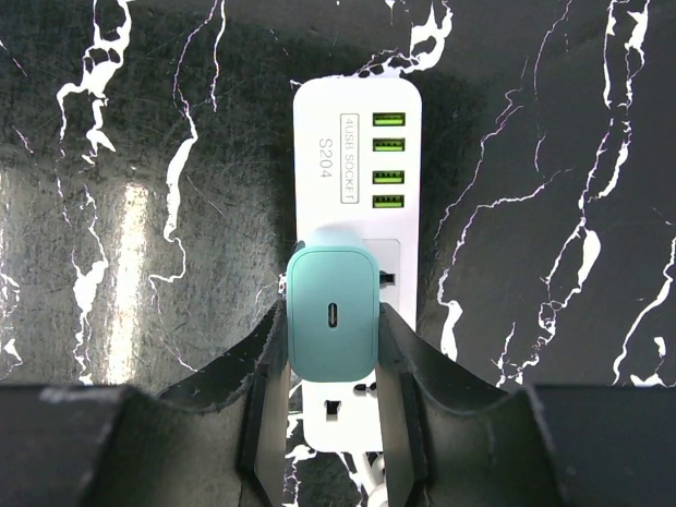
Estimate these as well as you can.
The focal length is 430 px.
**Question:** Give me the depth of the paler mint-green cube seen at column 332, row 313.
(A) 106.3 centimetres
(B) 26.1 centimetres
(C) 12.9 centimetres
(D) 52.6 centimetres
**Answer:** C

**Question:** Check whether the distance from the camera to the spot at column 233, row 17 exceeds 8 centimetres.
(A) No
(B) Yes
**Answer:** B

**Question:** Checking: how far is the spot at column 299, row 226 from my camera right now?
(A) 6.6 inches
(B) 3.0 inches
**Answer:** A

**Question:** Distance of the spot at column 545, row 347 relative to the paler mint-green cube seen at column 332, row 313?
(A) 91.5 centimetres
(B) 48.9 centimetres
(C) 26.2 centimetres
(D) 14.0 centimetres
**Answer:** D

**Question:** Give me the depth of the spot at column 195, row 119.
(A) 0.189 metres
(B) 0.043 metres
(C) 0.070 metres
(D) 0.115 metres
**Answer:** A

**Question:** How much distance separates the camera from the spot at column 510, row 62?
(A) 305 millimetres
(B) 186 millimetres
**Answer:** B

